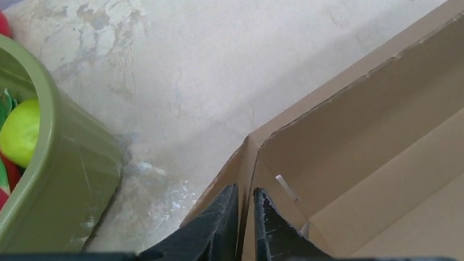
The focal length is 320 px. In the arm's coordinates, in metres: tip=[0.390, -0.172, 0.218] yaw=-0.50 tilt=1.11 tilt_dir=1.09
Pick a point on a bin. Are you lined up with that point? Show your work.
Bin: at (68, 183)
Spot straight below the gripper: (257, 213)
Gap right in the image ~ -0.139 m
Gap up in the image ~ 0.016 m
Image right, in the arm's axes = (cos(yaw), sin(yaw)) = (cos(-0.50), sin(-0.50)) = (0.878, -0.479)
Image up, in the arm's axes = (-sin(yaw), cos(yaw)) = (0.479, 0.878)
Move = gap right * image right + gap up * image up = -0.139 * (0.878, -0.479) + 0.016 * (0.479, 0.878) = (-0.114, 0.081) m
New position = tip + move = (0.390, -0.172) + (-0.114, 0.081) = (0.276, -0.091) m
Distance to move = sqrt((-0.114)**2 + 0.081**2) = 0.140 m
Lined up (within 0.02 m)? 0.140 >= 0.02, so no
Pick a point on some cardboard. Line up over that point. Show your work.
Cardboard: at (392, 159)
Spot straight below the gripper: (257, 213)
Gap right in the image ~ 0.148 m
Gap up in the image ~ 0.057 m
Image right, in the arm's axes = (cos(yaw), sin(yaw)) = (cos(-0.50), sin(-0.50)) = (0.878, -0.479)
Image up, in the arm's axes = (-sin(yaw), cos(yaw)) = (0.479, 0.878)
Move = gap right * image right + gap up * image up = 0.148 * (0.878, -0.479) + 0.057 * (0.479, 0.878) = (0.157, -0.021) m
New position = tip + move = (0.390, -0.172) + (0.157, -0.021) = (0.547, -0.193) m
Distance to move = sqrt(0.157**2 + (-0.021)**2) = 0.158 m
Already lined up (within 0.02 m)? 0.158 >= 0.02, so no
